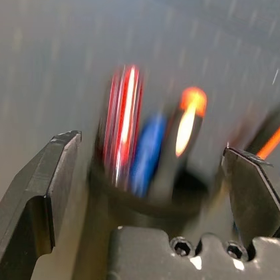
[request] dist point (75, 138) to the red-handled screwdriver located at (125, 116)? Roughly is fine.
[reply] 89 mm.
[request] dist the cup located at (140, 201) to point (155, 132)? Roughly is fine.
[reply] 53 mm.
[request] dist point (248, 0) to point (211, 154)? Roughly is fine.
[reply] 145 mm.
